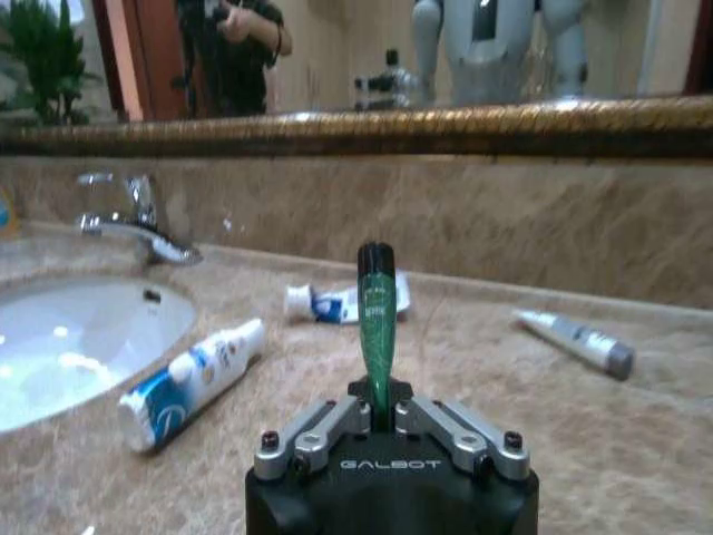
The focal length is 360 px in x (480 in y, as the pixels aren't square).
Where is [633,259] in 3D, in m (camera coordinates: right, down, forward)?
(0.330, -0.016, 0.430)

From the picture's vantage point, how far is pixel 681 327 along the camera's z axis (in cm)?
39.6

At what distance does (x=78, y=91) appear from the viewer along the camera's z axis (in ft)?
3.615

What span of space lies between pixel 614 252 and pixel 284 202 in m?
0.478

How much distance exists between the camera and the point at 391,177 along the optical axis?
528 millimetres

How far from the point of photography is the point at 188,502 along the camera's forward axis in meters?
0.248

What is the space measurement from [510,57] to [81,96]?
136.3 cm

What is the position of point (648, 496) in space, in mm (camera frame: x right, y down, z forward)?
(190, 108, 234)

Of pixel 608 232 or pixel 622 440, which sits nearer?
pixel 622 440

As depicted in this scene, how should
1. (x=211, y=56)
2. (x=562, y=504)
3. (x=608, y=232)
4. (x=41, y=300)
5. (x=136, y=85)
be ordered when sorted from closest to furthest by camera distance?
1. (x=562, y=504)
2. (x=608, y=232)
3. (x=41, y=300)
4. (x=211, y=56)
5. (x=136, y=85)

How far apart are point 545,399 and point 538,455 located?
2.34 inches

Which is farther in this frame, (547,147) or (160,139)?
(160,139)

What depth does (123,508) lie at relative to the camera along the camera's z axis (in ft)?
0.809

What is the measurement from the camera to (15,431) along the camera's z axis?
312mm

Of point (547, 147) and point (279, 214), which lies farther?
point (279, 214)

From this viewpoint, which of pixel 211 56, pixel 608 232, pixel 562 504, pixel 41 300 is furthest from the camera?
pixel 211 56

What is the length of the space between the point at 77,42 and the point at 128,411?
123.9 centimetres

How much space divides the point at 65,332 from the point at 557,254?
739 millimetres

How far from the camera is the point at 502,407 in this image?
309mm

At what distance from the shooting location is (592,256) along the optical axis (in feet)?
1.469

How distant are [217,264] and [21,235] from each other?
0.609 m

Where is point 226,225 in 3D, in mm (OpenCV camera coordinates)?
(-249, -71, 676)

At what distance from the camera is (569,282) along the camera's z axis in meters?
0.464
